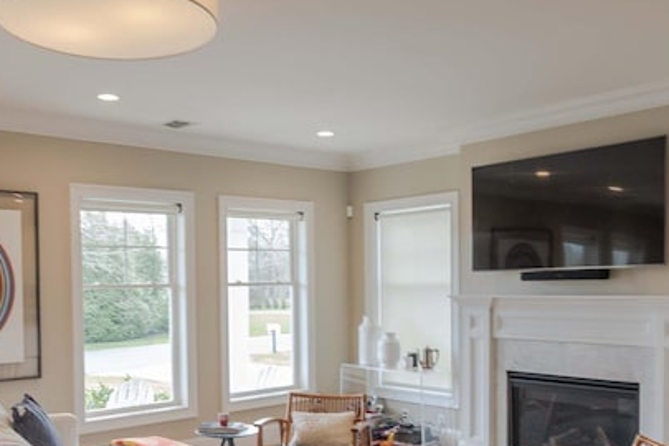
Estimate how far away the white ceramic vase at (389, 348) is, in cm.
593.0
